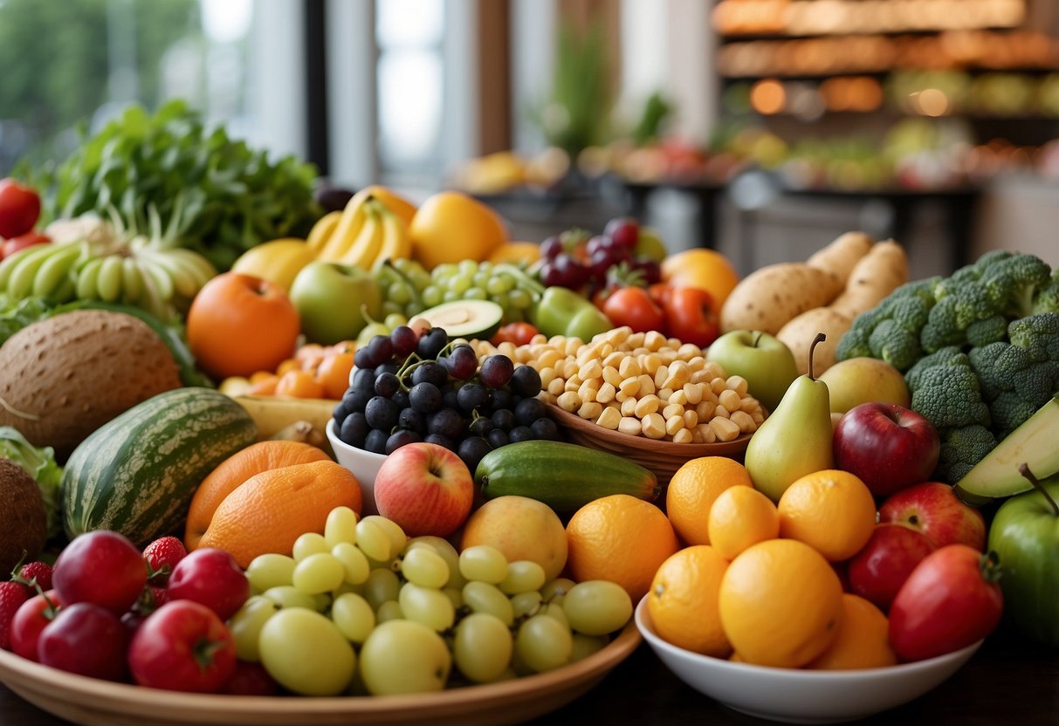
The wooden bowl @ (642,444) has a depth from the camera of 41.2 in.
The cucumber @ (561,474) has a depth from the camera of 40.0 in.
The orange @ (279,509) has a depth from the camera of 38.9 in.
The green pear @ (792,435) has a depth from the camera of 39.1 in.
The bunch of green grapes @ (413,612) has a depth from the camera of 34.4 in.
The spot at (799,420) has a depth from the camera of 39.2 in.
